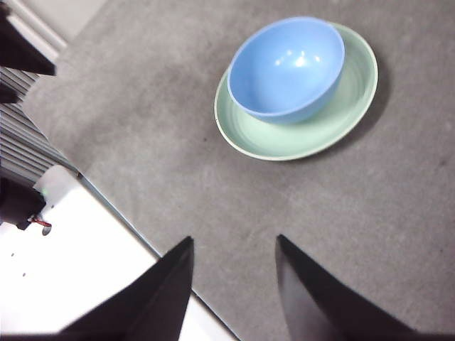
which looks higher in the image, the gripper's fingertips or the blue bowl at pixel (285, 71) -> In the image, the blue bowl at pixel (285, 71) appears higher than the gripper's fingertips.
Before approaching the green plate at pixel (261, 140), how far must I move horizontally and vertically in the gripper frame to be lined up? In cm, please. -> It's 3.5 centimeters to the right and 4.0 centimeters down in the gripper's frame.
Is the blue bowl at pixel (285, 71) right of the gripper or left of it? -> It's right for the blue bowl at pixel (285, 71).
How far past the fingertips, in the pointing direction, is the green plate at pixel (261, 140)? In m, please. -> About 0.286 meters along the axis.
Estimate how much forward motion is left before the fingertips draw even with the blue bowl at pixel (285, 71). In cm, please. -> About 33.3 centimeters along the axis.
